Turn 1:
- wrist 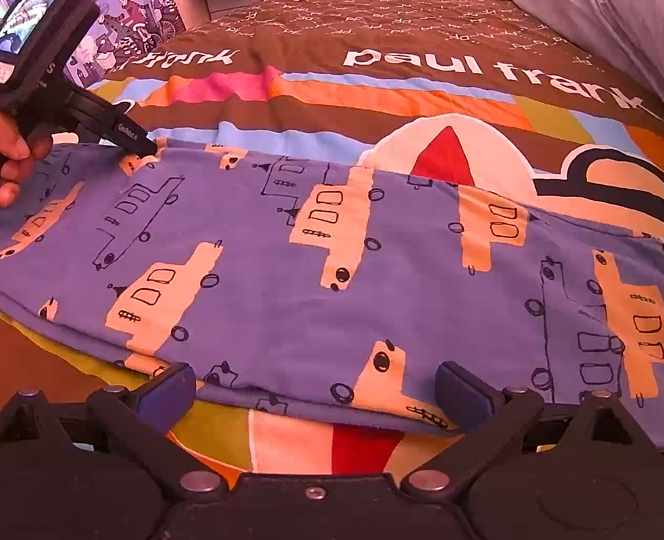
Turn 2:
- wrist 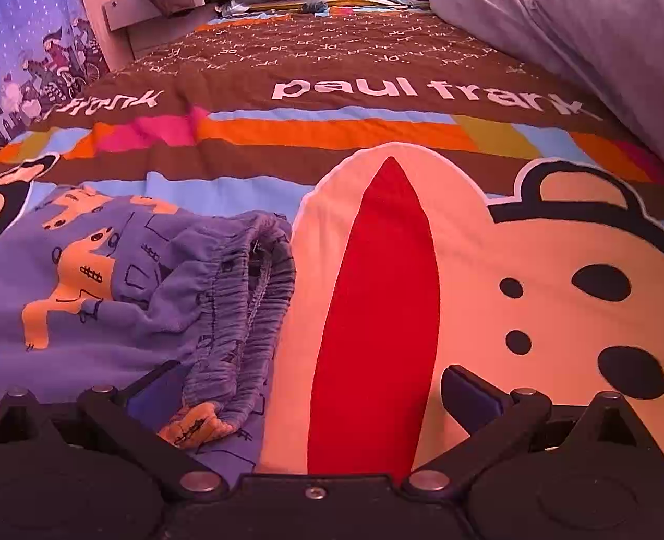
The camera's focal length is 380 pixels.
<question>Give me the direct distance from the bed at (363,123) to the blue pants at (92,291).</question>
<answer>approx. 28.2 cm</answer>
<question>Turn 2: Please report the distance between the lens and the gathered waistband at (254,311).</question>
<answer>approx. 16.4 cm</answer>
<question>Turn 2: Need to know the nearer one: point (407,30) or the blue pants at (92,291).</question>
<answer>the blue pants at (92,291)</answer>
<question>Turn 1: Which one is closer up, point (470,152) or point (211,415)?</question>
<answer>point (211,415)</answer>
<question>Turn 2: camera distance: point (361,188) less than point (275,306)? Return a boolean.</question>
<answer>false</answer>
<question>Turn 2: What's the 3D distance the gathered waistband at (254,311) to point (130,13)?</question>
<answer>approx. 149.7 cm</answer>
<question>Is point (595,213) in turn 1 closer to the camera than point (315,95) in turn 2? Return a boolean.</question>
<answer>true</answer>
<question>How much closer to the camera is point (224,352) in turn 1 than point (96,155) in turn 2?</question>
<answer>20.1 cm</answer>
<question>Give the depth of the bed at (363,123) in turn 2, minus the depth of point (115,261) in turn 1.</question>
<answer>14.9 cm</answer>
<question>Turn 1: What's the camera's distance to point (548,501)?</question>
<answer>approx. 4.6 cm</answer>
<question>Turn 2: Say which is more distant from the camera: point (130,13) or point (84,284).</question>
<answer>point (130,13)</answer>
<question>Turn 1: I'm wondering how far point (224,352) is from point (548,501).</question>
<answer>approx. 13.8 cm</answer>
